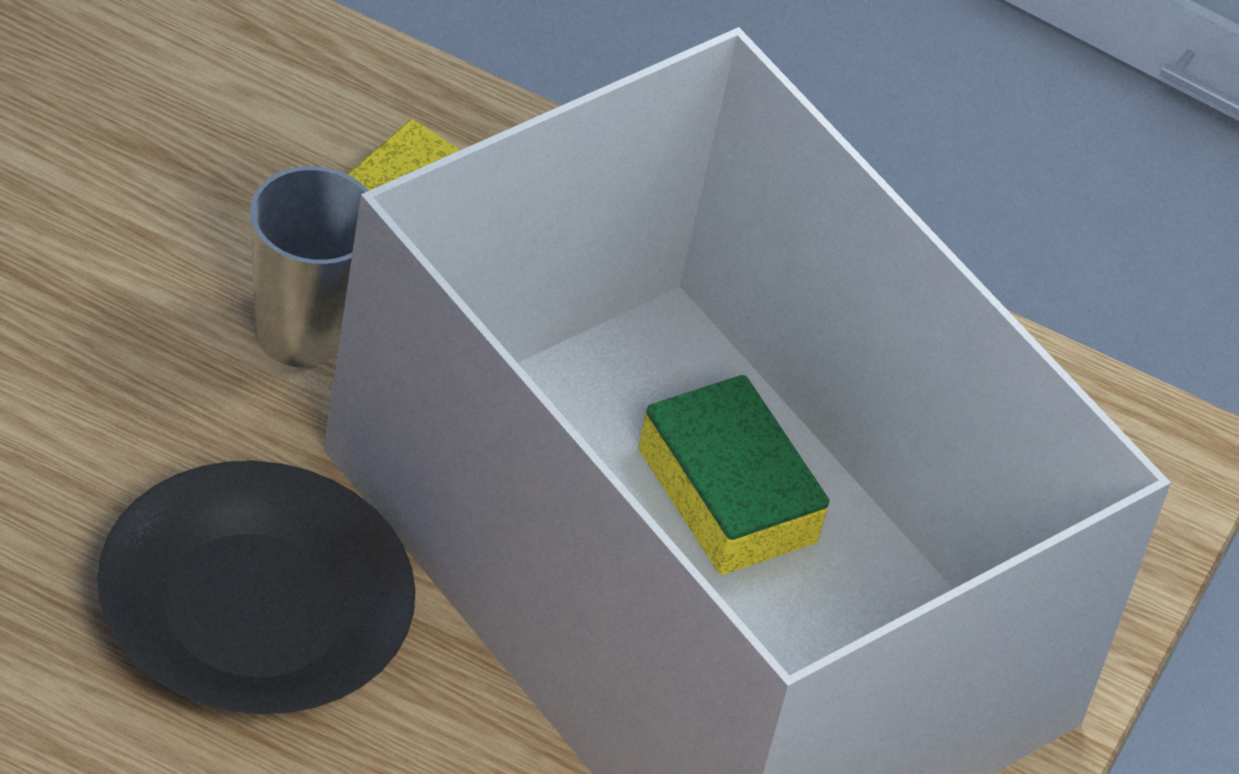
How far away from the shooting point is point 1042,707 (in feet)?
8.51

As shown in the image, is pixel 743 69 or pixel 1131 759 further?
pixel 1131 759

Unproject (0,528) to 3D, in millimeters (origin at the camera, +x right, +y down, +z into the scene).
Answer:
(-347, 79, 2629)

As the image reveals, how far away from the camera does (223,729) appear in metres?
2.56

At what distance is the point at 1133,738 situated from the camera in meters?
3.42

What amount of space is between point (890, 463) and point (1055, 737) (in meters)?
0.19

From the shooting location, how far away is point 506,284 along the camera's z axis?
2686mm

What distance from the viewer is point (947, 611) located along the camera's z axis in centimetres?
241.8

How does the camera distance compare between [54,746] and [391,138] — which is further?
[391,138]

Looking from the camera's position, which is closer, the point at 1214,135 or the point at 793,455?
the point at 793,455

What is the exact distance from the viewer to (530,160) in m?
2.61

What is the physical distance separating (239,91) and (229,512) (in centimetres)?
33.6

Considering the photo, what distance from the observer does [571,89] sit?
3759mm

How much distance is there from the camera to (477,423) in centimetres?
252.5

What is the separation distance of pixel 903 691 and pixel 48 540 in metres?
0.50

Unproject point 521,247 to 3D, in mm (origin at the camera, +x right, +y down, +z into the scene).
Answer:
(-56, -79, 2666)

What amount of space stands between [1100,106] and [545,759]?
4.565 feet
